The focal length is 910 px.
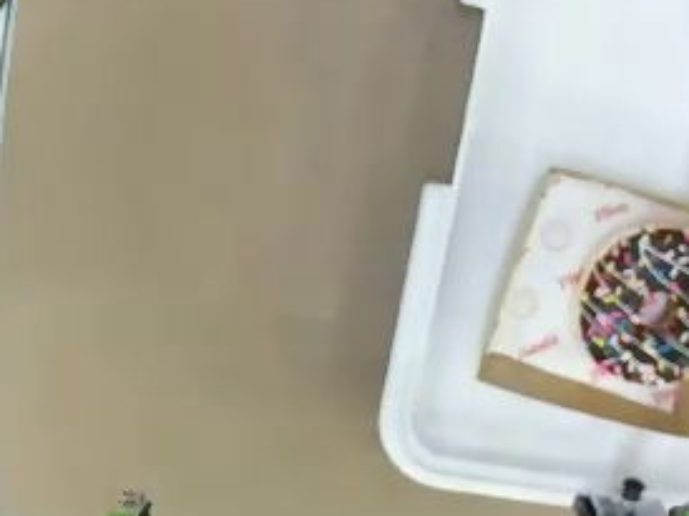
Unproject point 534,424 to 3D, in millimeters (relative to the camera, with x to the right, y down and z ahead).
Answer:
(113, 98, 529)

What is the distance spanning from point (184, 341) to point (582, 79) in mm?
279

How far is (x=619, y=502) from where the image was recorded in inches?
20.19

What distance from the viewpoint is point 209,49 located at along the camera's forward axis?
1.652 ft

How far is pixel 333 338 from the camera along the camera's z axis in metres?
0.540

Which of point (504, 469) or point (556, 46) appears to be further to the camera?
point (504, 469)

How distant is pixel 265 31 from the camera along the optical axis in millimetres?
499

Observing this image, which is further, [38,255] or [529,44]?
[38,255]

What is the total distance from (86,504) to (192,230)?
0.204m

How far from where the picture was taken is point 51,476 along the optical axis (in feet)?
1.886

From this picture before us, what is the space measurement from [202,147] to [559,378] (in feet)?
0.812

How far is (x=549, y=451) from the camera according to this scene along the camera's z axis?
0.530 m

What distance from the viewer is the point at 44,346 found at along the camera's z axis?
1.811ft

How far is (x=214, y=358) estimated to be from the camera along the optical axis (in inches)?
21.56

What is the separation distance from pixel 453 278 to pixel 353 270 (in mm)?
59

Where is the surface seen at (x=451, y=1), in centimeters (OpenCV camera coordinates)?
(5.9, -14.2, 49.0)

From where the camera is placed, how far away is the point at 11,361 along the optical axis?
21.91 inches

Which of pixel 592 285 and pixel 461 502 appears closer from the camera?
pixel 592 285

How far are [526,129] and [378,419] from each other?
0.195 m

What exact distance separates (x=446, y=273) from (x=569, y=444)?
0.129 m

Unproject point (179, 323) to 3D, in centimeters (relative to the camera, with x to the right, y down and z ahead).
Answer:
(-9.9, 3.9, 54.4)
